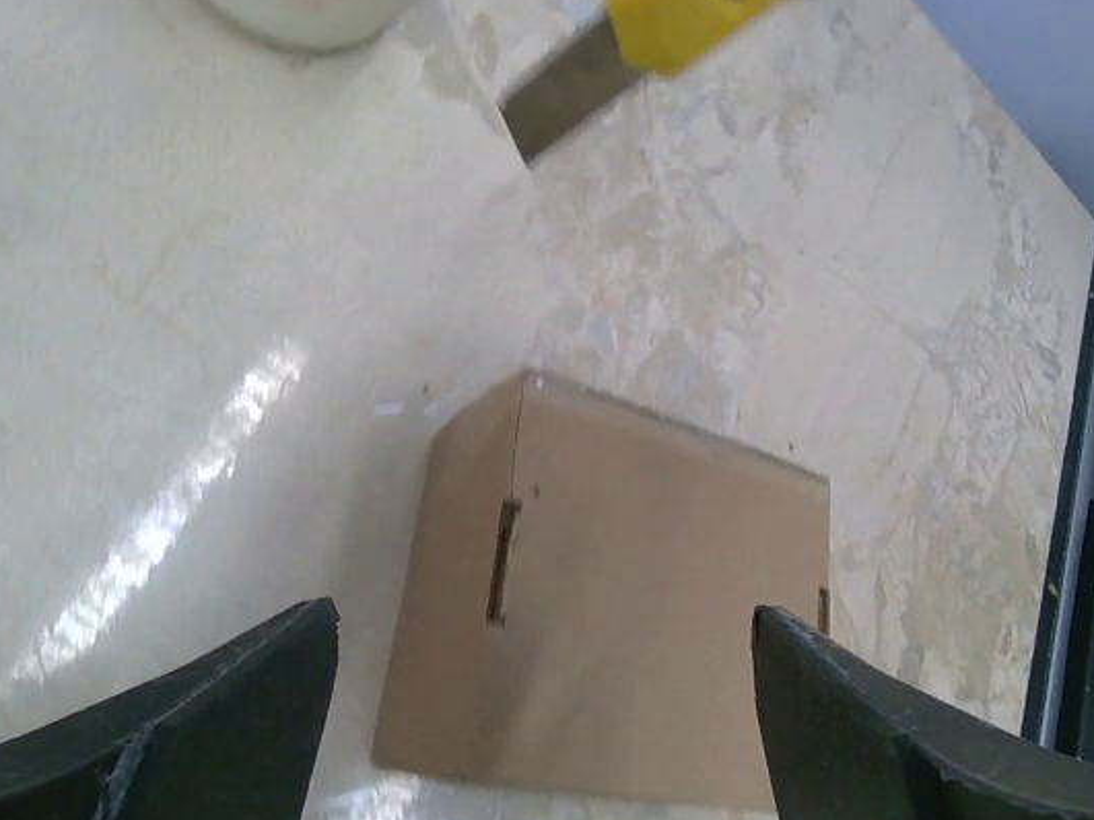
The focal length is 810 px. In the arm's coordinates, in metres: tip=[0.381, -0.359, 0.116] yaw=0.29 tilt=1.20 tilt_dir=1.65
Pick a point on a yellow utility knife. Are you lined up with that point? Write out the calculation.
Yellow utility knife: at (652, 29)
Where the gripper would land if it went straight down: (443, 649)
Offset right in the image ≈ -0.010 m (measured in the arm's xy plane; from this camera angle, the point appears right of the landing spot)
Offset up in the image ≈ 0.083 m
Image right, in the arm's axes = (cos(yaw), sin(yaw)) = (cos(0.29), sin(0.29)) = (0.958, 0.286)
Image up, in the arm's axes = (-sin(yaw), cos(yaw)) = (-0.286, 0.958)
Move = offset right × image right + offset up × image up = -0.010 × (0.958, 0.286) + 0.083 × (-0.286, 0.958) = (-0.033, 0.077) m
Goal = tip + move = (0.381, -0.359) + (-0.033, 0.077) = (0.348, -0.282) m
Length of the move = √((-0.033)² + 0.077²) = 0.084 m
Lined up (within 0.02 m)? 0.084 ≥ 0.02, so no
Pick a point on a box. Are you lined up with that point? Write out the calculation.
Box: at (602, 542)
Where the gripper would land if it went straight down: (443, 649)
Offset right in the image ≈ 0.035 m
Offset up in the image ≈ 0.027 m
Image right, in the arm's axes = (cos(yaw), sin(yaw)) = (cos(0.29), sin(0.29)) = (0.958, 0.286)
Image up, in the arm's axes = (-sin(yaw), cos(yaw)) = (-0.286, 0.958)
Move = offset right × image right + offset up × image up = 0.035 × (0.958, 0.286) + 0.027 × (-0.286, 0.958) = (0.026, 0.036) m
Goal = tip + move = (0.381, -0.359) + (0.026, 0.036) = (0.407, -0.323) m
Length of the move = √(0.026² + 0.036²) = 0.044 m
Lined up (within 0.02 m)? 0.044 ≥ 0.02, so no
